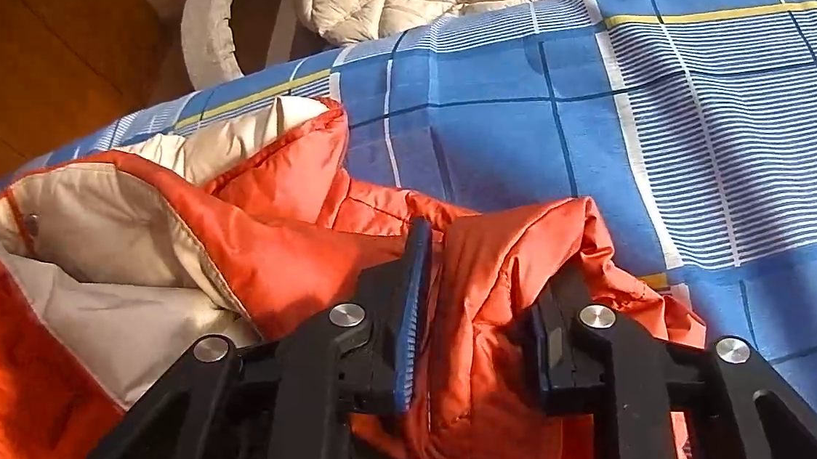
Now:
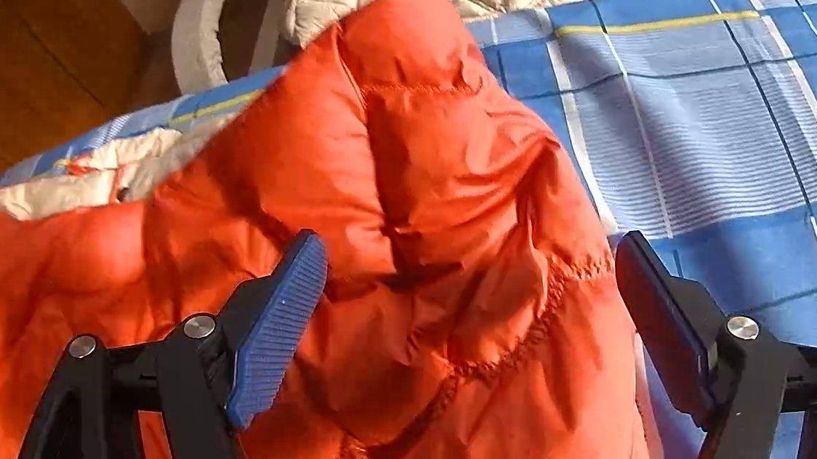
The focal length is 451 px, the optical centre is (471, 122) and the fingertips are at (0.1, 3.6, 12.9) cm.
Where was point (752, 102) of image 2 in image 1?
out of view
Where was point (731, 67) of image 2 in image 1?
[799, 66]
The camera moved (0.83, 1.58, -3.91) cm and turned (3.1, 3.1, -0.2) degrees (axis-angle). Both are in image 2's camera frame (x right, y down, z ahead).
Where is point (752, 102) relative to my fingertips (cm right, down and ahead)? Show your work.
In image 1: out of view, so can't triangulate
Estimated depth: about 24.9 cm
Right of the camera: about 18.1 cm
Down from the camera: about -1.3 cm
Offset = (right, down, depth) - fingertips = (18.1, -1.3, 24.9) - (0.1, 3.6, 12.9) = (18.0, -4.9, 12.0) cm
Is that point where the fingertips would close? no
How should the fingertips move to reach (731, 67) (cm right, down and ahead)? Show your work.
In image 1: (799, 66)
Lens distortion: too large to triangulate
Estimated depth: about 26.6 cm
Right of the camera: about 17.5 cm
Down from the camera: about -3.7 cm
Offset = (right, down, depth) - fingertips = (17.5, -3.7, 26.6) - (0.1, 3.6, 12.9) = (17.4, -7.3, 13.7) cm
Is that point where the fingertips would close? no
